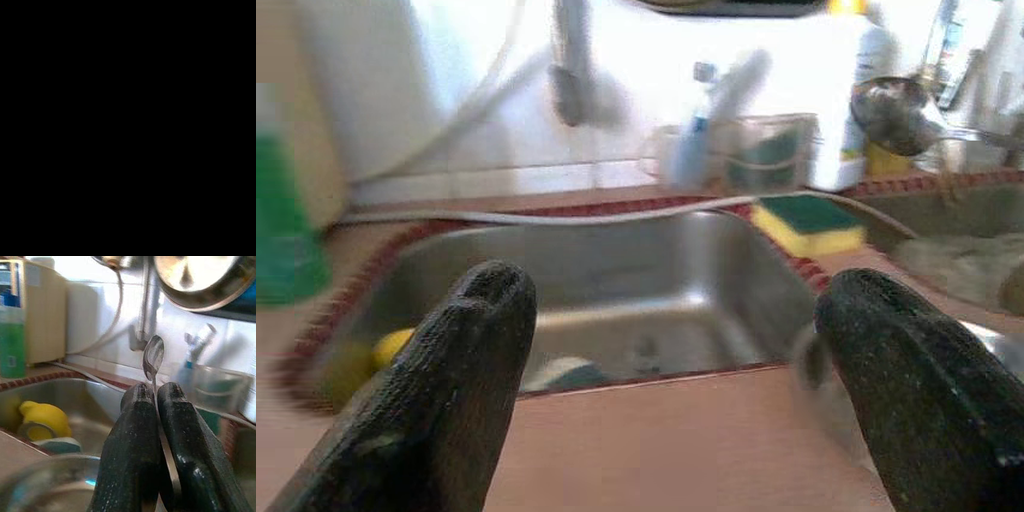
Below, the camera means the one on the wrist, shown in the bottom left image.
Depth of point 125,339 minus depth of point 206,426?
A) 97 cm
B) 57 cm
=> B
Range to point 124,308?
A) 62 cm
B) 103 cm
=> A
What is the depth value of point 150,314?
A) 293 cm
B) 171 cm
C) 59 cm
D) 100 cm
=> C
How far is point 124,308 from point 150,314?
A) 4 cm
B) 6 cm
C) 8 cm
=> C
So how far is point 163,294 from point 125,339?
A) 24 cm
B) 8 cm
C) 11 cm
D) 16 cm
=> D
the camera and point 163,294 more than 100 cm apart?
A) No
B) Yes
=> A
